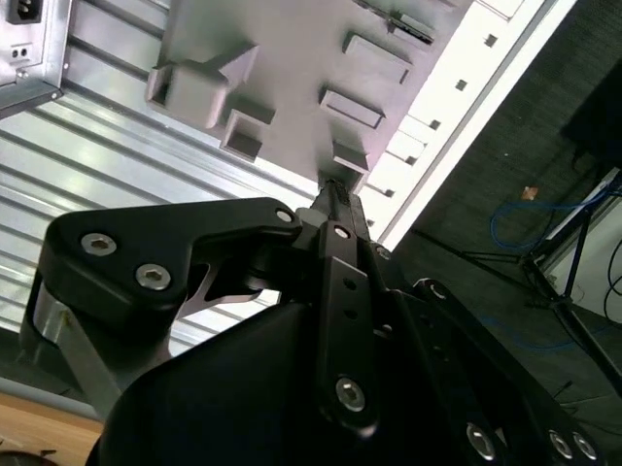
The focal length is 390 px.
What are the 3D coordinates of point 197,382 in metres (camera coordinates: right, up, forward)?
(-0.018, -0.025, 0.062)

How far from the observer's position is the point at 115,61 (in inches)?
13.38

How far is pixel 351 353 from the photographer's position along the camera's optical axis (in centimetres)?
7.5

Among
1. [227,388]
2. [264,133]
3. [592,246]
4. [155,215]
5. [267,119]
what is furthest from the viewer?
[592,246]

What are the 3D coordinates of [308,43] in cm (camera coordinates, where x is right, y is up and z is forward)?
(-0.1, 15.5, 31.8)

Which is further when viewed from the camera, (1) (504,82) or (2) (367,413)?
(1) (504,82)

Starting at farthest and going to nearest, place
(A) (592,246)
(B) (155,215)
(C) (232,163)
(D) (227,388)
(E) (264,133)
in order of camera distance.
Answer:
(A) (592,246) > (C) (232,163) > (E) (264,133) > (B) (155,215) > (D) (227,388)

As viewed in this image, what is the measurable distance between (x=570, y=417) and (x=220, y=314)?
443 mm

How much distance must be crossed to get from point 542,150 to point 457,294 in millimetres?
615

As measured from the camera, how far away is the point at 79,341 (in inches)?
2.90

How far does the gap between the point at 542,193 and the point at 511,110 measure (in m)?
0.329

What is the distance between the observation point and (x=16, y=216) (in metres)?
0.427

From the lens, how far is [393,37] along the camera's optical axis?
311 millimetres

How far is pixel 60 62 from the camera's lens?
1.088ft

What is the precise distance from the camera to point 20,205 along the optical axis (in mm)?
419

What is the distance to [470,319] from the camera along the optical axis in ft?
0.378

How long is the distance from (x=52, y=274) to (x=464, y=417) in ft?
0.269

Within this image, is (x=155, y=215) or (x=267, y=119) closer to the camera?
(x=155, y=215)

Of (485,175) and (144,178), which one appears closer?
(144,178)

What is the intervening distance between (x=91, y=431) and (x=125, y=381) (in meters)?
0.994

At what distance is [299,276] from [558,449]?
0.073m

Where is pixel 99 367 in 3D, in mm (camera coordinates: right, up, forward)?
(-39, -25, 70)

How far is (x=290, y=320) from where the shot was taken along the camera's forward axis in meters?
0.086
